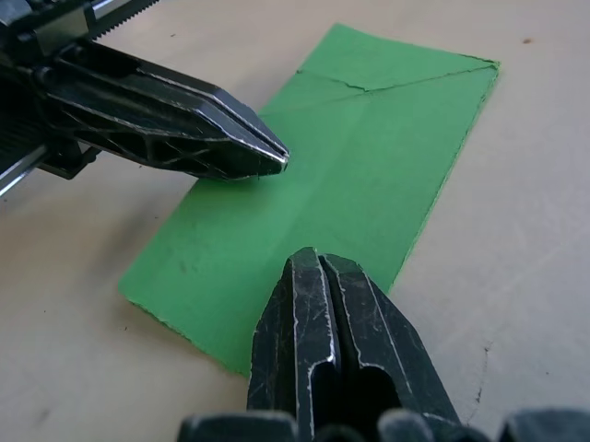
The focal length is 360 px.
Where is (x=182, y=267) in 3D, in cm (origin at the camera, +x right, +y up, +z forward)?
(-3.5, -1.5, 11.2)

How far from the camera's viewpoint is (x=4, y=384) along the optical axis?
4.31 inches

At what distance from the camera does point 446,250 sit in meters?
0.104

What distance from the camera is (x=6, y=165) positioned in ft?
0.350

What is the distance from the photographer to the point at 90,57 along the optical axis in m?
0.112

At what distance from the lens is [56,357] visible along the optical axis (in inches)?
4.38

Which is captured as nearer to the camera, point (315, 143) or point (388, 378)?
point (388, 378)

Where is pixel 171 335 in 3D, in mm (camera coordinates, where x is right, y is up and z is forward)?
(-36, -34, 105)

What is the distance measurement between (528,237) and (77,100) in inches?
5.34

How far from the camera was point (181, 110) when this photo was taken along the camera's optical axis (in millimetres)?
105

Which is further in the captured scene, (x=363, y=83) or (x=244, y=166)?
(x=363, y=83)

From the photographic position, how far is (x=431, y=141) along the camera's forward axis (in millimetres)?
123

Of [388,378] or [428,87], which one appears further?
[428,87]

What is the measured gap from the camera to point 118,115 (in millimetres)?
104

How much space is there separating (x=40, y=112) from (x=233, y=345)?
9.0 cm

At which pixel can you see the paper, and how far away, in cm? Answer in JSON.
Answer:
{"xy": [370, 157], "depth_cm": 12.4}

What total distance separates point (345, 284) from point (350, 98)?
0.092 metres

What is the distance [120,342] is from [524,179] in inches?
5.31
